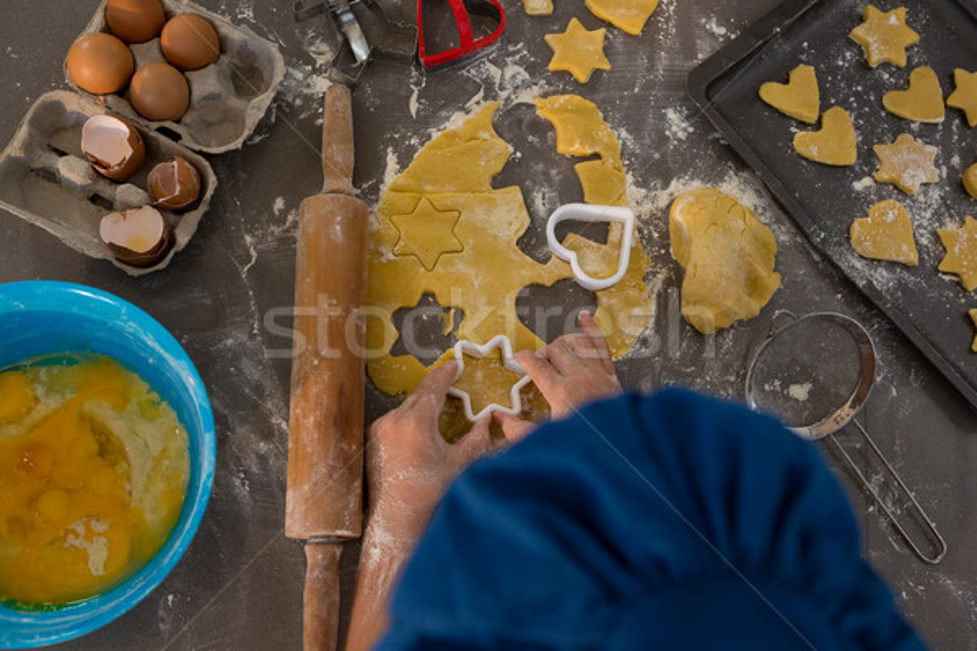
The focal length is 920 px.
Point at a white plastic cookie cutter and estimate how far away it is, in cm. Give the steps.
Location: (591, 217)
Edges: (560, 207), (624, 272)
Size in the image = sqrt((624 - 560)**2 + (272 - 207)**2) = 91 px
True size ~ 6.6 cm
Distance from the camera = focal length * true size / size in the image = 920 * 6.6 / 91 = 66.7 cm
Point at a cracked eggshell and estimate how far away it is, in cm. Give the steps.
Location: (137, 236)
Edges: (98, 227), (171, 244)
Size in the image = sqrt((171 - 98)**2 + (244 - 227)**2) = 75 px
True size ~ 5.0 cm
Distance from the camera = focal length * true size / size in the image = 920 * 5.0 / 75 = 61.3 cm
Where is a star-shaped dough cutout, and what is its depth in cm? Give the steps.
Location: (427, 233)
Edges: (394, 225), (460, 240)
Size in the image = sqrt((460 - 394)**2 + (240 - 225)**2) = 68 px
True size ~ 4.8 cm
Distance from the camera = focal length * true size / size in the image = 920 * 4.8 / 68 = 64.9 cm
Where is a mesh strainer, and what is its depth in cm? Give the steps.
Location: (831, 402)
Edges: (775, 314), (938, 562)
Size in the image = sqrt((938 - 775)**2 + (562 - 314)**2) = 297 px
True size ~ 22.0 cm
Distance from the camera = focal length * true size / size in the image = 920 * 22.0 / 297 = 68.1 cm
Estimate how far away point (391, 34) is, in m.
0.69
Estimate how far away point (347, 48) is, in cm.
68.0
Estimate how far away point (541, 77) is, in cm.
69.9
